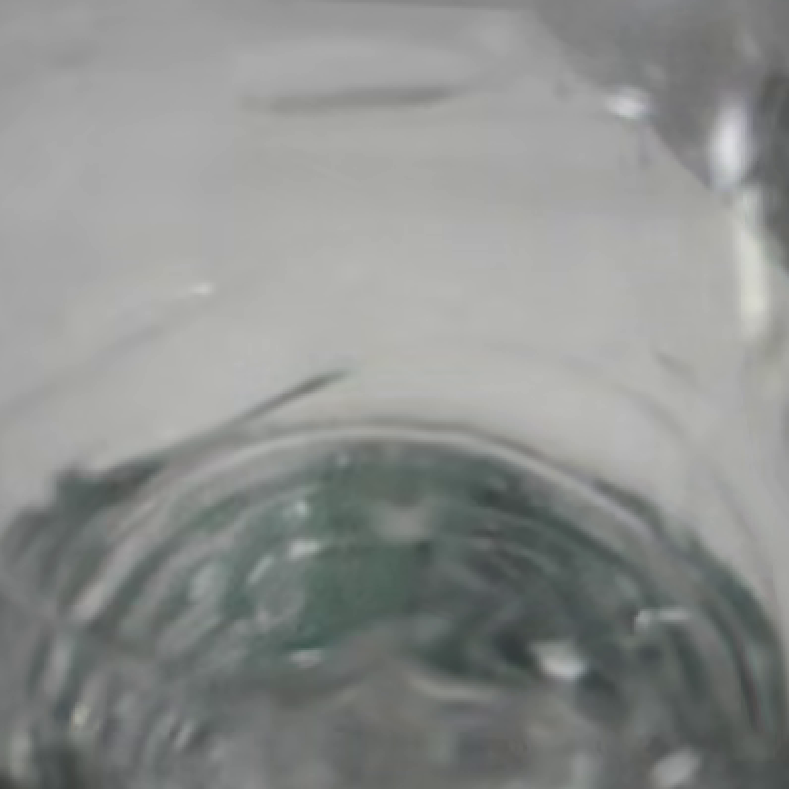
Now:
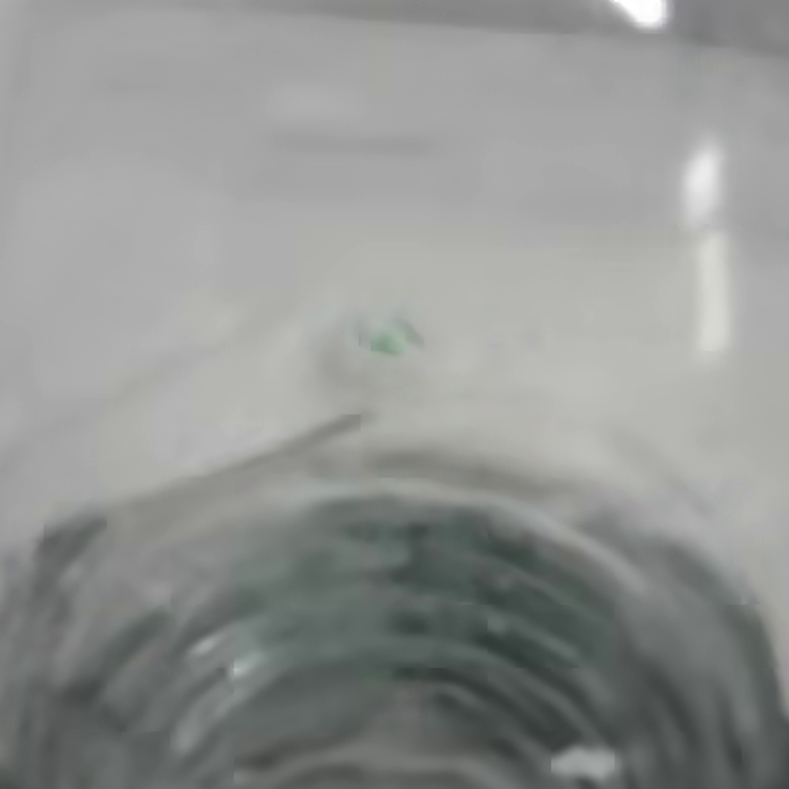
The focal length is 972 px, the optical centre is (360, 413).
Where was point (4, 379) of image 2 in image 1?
out of view
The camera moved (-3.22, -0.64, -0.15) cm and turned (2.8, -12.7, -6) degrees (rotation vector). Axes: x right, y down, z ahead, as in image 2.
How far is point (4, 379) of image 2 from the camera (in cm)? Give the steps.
Match in image 1: out of view, so can't triangulate
Depth ≈ 28.3 cm
